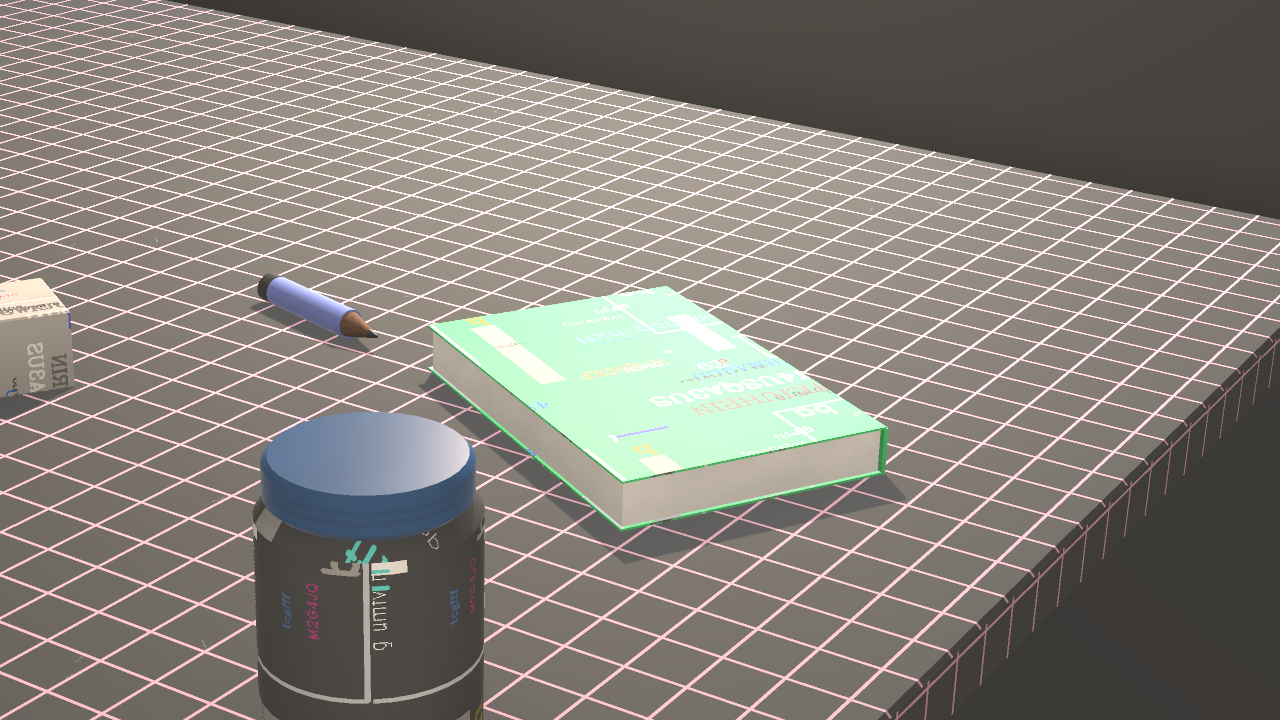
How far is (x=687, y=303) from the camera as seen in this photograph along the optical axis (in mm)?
1063

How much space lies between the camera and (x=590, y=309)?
1.05m

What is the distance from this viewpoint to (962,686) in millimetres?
824

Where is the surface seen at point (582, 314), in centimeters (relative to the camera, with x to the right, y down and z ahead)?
(-2.6, -2.1, 104.5)

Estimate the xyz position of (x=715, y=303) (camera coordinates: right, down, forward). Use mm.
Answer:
(37, -28, 1125)

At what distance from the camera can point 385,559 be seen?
0.68 m

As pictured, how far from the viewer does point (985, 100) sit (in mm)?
1352

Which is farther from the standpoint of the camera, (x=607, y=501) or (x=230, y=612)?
(x=607, y=501)

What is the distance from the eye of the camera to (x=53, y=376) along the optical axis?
3.266 feet

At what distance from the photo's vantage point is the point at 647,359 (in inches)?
39.23

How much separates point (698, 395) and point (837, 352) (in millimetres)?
130

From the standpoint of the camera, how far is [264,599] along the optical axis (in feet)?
2.29

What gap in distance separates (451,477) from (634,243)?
530 millimetres

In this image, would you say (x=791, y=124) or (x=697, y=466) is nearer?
(x=697, y=466)

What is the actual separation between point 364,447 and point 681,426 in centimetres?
24.8

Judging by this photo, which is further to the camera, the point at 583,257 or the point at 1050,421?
the point at 583,257

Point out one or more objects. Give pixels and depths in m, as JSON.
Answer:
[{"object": "book", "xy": [654, 406], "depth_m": 0.948}]

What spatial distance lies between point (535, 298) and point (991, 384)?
233 millimetres
